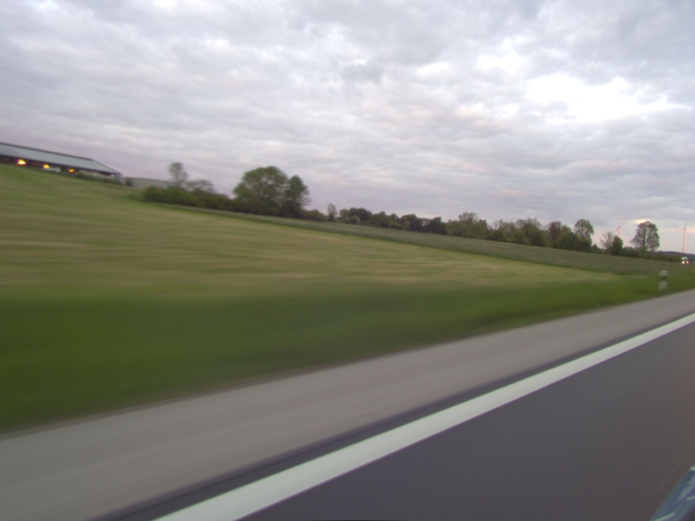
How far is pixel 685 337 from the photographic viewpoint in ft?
26.4

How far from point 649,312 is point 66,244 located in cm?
2097

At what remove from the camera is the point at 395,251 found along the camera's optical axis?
36354 mm

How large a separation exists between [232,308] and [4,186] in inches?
3715

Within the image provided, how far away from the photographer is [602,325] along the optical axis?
30.7 feet

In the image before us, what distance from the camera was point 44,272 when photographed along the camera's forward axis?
11479 mm

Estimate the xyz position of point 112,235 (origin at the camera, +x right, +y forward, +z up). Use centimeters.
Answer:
(-1244, 2319, 129)

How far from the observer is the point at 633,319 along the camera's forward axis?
10354 millimetres

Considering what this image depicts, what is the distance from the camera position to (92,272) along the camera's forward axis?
1210 cm

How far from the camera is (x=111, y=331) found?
5.91 metres

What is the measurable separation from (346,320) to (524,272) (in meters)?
24.5

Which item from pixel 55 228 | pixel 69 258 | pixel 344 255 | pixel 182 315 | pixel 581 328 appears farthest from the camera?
pixel 344 255

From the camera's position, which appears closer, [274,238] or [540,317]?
[540,317]

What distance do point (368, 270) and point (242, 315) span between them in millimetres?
13228

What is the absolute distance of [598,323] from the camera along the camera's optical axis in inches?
384

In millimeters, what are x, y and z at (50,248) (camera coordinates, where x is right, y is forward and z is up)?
(-11045, 16334, 444)

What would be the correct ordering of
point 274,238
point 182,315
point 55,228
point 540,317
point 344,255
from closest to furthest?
1. point 182,315
2. point 540,317
3. point 55,228
4. point 344,255
5. point 274,238

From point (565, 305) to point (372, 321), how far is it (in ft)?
23.0

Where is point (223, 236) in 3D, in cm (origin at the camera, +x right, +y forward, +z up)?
(-943, 3318, 175)

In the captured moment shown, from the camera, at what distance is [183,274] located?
13.7m

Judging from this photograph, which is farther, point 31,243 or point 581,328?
point 31,243

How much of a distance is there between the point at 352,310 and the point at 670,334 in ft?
20.6

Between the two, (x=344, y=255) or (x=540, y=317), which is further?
(x=344, y=255)
